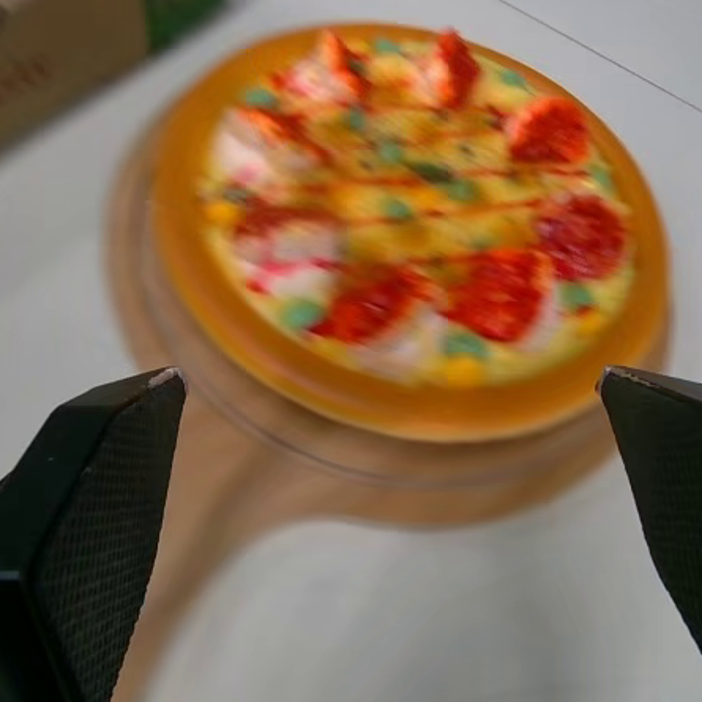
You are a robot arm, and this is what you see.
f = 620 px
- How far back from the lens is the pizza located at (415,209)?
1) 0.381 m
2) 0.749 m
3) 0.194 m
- 3
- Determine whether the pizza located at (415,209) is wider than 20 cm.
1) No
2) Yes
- 1
